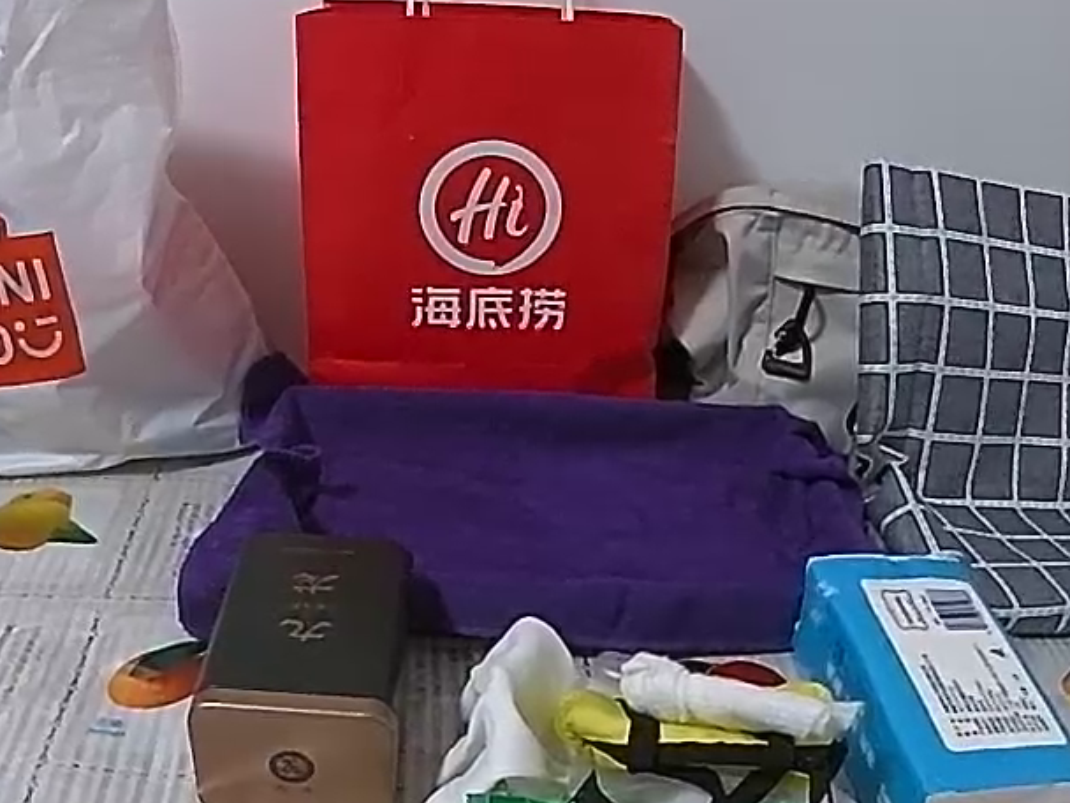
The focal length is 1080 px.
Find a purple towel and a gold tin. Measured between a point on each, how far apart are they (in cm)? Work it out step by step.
Purple towel: at (528, 509), depth ≈ 63.1 cm
Gold tin: at (300, 698), depth ≈ 40.7 cm
Offset across the image ≈ 14.0 cm
Depth offset = 63.1 - 40.7 = 22.4 cm
Total distance = √(offset across the image² + depth offset²) = √(14.0² + 22.4²) = 26.4 cm
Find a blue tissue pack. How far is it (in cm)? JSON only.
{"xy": [942, 707], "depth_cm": 40.9}
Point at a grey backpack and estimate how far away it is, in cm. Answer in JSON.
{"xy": [766, 298], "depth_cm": 67.2}
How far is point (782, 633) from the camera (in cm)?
52.5
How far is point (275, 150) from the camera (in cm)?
72.3
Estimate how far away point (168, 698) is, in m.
0.498
